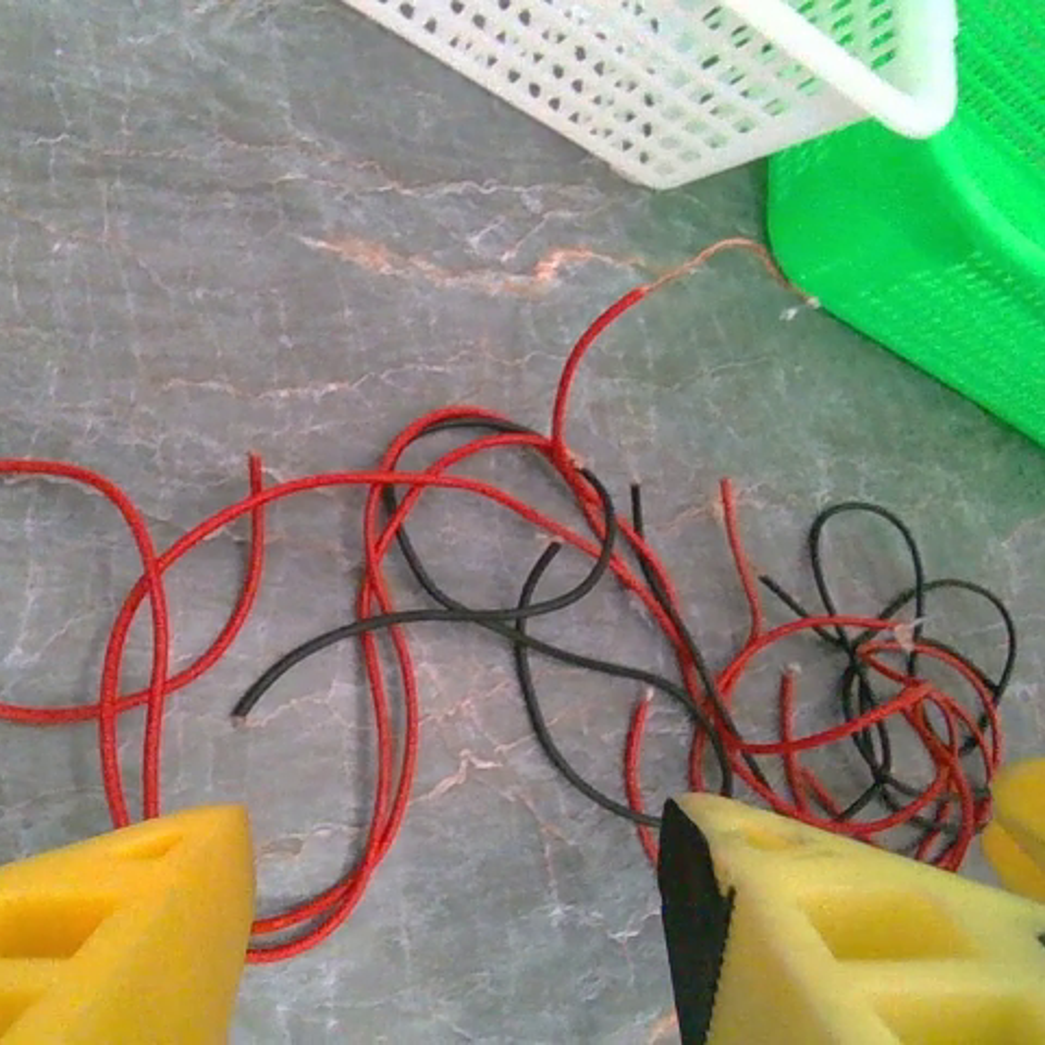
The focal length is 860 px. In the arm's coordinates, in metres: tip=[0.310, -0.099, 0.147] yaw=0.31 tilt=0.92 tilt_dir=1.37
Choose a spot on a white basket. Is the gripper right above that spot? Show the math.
White basket: at (678, 92)
Where the gripper would land: (153, 821)
Gap right in the image ≈ 0.132 m
Gap up in the image ≈ 0.230 m
Image right, in the arm's axes = (cos(yaw), sin(yaw)) = (cos(0.31), sin(0.31)) = (0.952, 0.305)
Image up, in the arm's axes = (-sin(yaw), cos(yaw)) = (-0.305, 0.952)
Move = gap right × image right + gap up × image up = 0.132 × (0.952, 0.305) + 0.230 × (-0.305, 0.952) = (0.056, 0.259) m
Target = tip + move = (0.310, -0.099) + (0.056, 0.259) = (0.366, 0.160) m
Distance to move = √(0.056² + 0.259²) = 0.265 m
Lined up (within 0.02 m)? 0.265 ≥ 0.02, so no
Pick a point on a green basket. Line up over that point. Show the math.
Green basket: at (982, 249)
Where the gripper would land: (153, 821)
Gap right in the image ≈ 0.248 m
Gap up in the image ≈ 0.191 m
Image right, in the arm's axes = (cos(yaw), sin(yaw)) = (cos(0.31), sin(0.31)) = (0.952, 0.305)
Image up, in the arm's axes = (-sin(yaw), cos(yaw)) = (-0.305, 0.952)
Move = gap right × image right + gap up × image up = 0.248 × (0.952, 0.305) + 0.191 × (-0.305, 0.952) = (0.178, 0.257) m
Target = tip + move = (0.310, -0.099) + (0.178, 0.257) = (0.488, 0.158) m
Distance to move = √(0.178² + 0.257²) = 0.313 m
Already lined up (within 0.02 m)? 0.313 ≥ 0.02, so no
